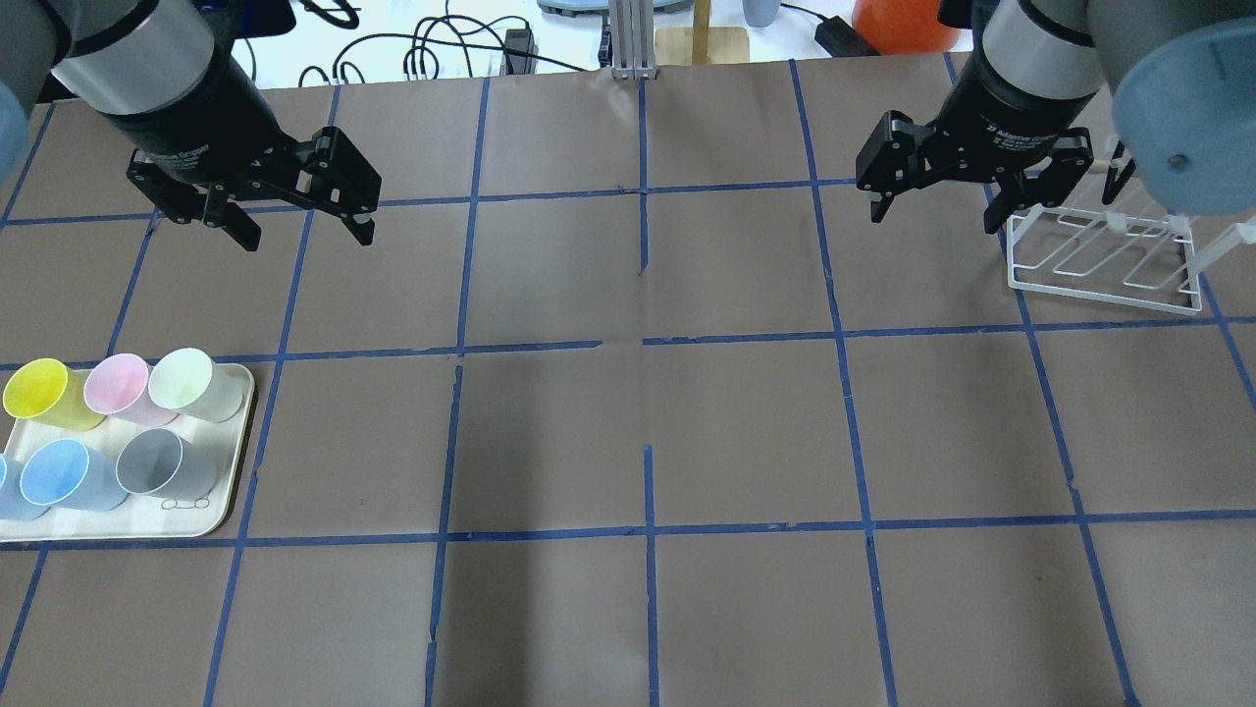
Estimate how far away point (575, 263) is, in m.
0.941
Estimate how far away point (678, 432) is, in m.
0.834
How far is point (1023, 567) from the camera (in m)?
0.748
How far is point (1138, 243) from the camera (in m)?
0.899
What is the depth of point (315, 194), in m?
0.462
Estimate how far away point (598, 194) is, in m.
0.983
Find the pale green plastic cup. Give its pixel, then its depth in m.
(185, 380), 0.848 m
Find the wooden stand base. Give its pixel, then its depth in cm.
(704, 43), 114.4 cm
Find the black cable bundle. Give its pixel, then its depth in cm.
(512, 38), 121.9 cm
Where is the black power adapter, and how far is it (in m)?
(840, 39), 1.154 m
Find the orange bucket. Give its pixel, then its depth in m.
(890, 27), 1.102 m
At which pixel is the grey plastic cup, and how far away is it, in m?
(156, 462), 0.811 m
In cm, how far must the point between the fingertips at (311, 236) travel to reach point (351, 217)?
5.9
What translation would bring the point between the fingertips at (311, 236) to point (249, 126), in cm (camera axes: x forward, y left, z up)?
-12.9, -2.4, 4.2
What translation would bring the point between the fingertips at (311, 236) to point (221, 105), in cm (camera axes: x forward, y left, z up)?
-15.1, -2.1, 4.6
